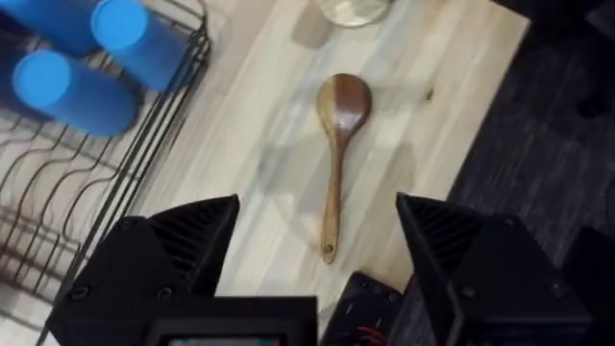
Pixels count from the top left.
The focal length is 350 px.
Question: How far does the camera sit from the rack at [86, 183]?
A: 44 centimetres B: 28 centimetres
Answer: A

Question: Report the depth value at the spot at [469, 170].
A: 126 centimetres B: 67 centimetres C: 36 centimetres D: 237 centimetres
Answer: A

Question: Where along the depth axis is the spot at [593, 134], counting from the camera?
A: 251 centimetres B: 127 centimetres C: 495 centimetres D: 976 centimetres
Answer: B

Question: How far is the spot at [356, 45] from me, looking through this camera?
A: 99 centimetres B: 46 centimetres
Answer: B

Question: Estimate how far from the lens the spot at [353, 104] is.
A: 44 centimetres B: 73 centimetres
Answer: A

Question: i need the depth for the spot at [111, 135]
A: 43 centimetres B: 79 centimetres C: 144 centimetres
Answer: A

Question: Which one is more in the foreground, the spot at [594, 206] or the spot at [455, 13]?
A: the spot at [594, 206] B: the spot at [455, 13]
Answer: B

